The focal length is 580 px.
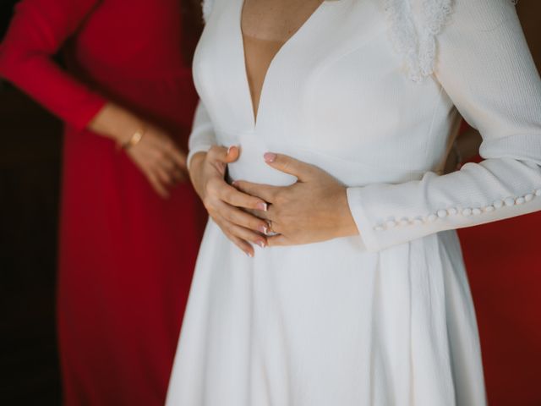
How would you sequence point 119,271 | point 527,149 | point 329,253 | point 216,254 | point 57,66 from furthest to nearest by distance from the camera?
point 119,271, point 57,66, point 216,254, point 329,253, point 527,149

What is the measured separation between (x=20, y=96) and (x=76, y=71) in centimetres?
197

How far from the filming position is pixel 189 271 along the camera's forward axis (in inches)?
68.0

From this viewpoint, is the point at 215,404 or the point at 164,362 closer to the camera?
the point at 215,404

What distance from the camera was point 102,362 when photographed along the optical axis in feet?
5.66

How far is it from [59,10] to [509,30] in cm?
103

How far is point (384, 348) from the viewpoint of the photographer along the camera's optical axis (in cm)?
87

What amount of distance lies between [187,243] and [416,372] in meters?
0.99

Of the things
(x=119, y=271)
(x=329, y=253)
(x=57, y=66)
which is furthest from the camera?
(x=119, y=271)

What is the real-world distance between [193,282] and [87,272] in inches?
28.5

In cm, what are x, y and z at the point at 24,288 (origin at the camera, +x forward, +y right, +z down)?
(265, -113, 39)

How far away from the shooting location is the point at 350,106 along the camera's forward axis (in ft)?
2.52

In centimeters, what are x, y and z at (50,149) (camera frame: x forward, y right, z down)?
(298, -114, -28)

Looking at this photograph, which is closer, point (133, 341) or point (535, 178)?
point (535, 178)

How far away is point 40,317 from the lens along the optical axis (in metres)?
2.48

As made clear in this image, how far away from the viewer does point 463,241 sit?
1446 millimetres

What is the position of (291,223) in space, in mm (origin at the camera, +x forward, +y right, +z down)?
(824, 30, 30)

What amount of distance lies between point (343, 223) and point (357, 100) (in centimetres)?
17

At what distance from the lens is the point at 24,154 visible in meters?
2.92

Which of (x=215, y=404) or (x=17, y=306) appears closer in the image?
(x=215, y=404)

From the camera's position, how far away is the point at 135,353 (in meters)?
1.72

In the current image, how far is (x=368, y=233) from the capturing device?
2.55 feet

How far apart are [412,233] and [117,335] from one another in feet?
3.87
